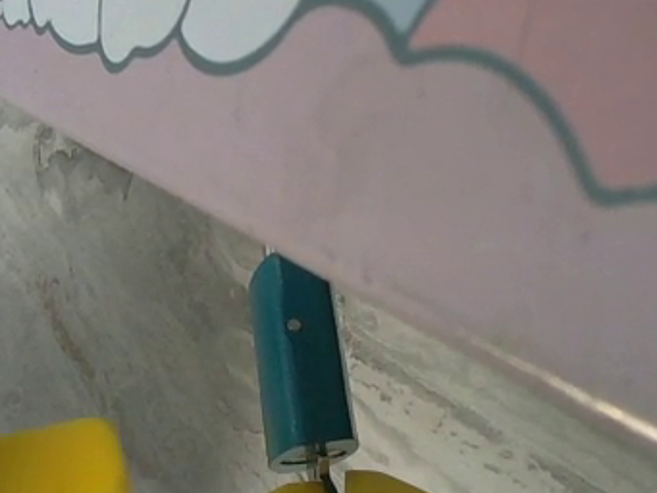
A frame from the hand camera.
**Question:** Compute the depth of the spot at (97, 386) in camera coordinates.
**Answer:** 266 millimetres

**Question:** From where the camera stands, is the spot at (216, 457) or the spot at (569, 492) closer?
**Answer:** the spot at (569, 492)

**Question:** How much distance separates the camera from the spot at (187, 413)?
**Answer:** 214 millimetres

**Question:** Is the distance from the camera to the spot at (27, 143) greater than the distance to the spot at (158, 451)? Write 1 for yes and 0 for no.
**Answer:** 1

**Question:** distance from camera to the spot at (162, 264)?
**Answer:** 227 millimetres

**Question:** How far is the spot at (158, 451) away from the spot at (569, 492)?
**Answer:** 144 millimetres

